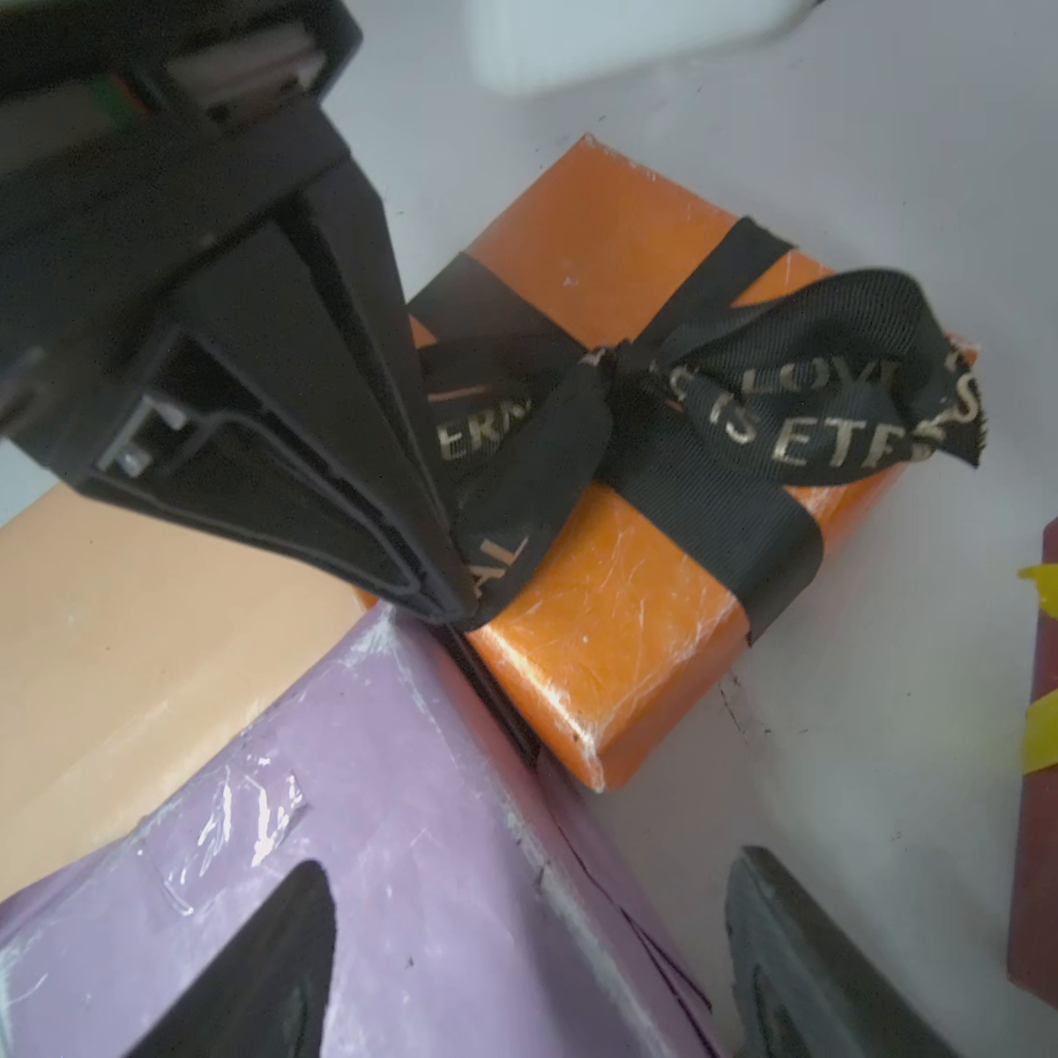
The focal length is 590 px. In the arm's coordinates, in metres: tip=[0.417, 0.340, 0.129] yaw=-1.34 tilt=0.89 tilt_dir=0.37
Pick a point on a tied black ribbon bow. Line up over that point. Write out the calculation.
Tied black ribbon bow: at (747, 401)
Going straight down, the gripper lands at: (508, 865)
Offset right in the image ≈ 0.062 m
Offset up in the image ≈ 0.096 m
Image right, in the arm's axes = (cos(yaw), sin(yaw)) = (cos(-1.34), sin(-1.34)) = (0.229, -0.973)
Image up, in the arm's axes = (-sin(yaw), cos(yaw)) = (0.973, 0.229)
Move = offset right × image right + offset up × image up = 0.062 × (0.229, -0.973) + 0.096 × (0.973, 0.229) = (0.108, -0.038) m
Goal = tip + move = (0.417, 0.340) + (0.108, -0.038) = (0.525, 0.302) m
Length of the move = √(0.108² + (-0.038)²) = 0.114 m
Lined up to begin with (within 0.02 m)? 0.114 ≥ 0.02, so no
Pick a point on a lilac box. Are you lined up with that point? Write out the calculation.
Lilac box: at (427, 869)
Going straight down, the gripper lands at: (508, 865)
Offset right in the image ≈ -0.019 m
Offset up in the image ≈ -0.001 m
Image right, in the arm's axes = (cos(yaw), sin(yaw)) = (cos(-1.34), sin(-1.34)) = (0.229, -0.973)
Image up, in the arm's axes = (-sin(yaw), cos(yaw)) = (0.973, 0.229)
Move = offset right × image right + offset up × image up = -0.019 × (0.229, -0.973) + (-0.001) × (0.973, 0.229) = (-0.005, 0.018) m
Goal = tip + move = (0.417, 0.340) + (-0.005, 0.018) = (0.412, 0.358) m
Length of the move = √((-0.005)² + 0.018²) = 0.019 m
Lined up (within 0.02 m)? 0.019 < 0.02, so yes
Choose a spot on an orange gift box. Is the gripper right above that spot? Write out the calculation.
Orange gift box: at (609, 640)
Going straight down, the gripper lands at: (508, 865)
Offset right in the image ≈ 0.025 m
Offset up in the image ≈ 0.046 m
Image right, in the arm's axes = (cos(yaw), sin(yaw)) = (cos(-1.34), sin(-1.34)) = (0.229, -0.973)
Image up, in the arm's axes = (-sin(yaw), cos(yaw)) = (0.973, 0.229)
Move = offset right × image right + offset up × image up = 0.025 × (0.229, -0.973) + 0.046 × (0.973, 0.229) = (0.050, -0.014) m
Goal = tip + move = (0.417, 0.340) + (0.050, -0.014) = (0.467, 0.326) m
Length of the move = √(0.050² + (-0.014)²) = 0.052 m
Lined up (within 0.02 m)? 0.052 ≥ 0.02, so no
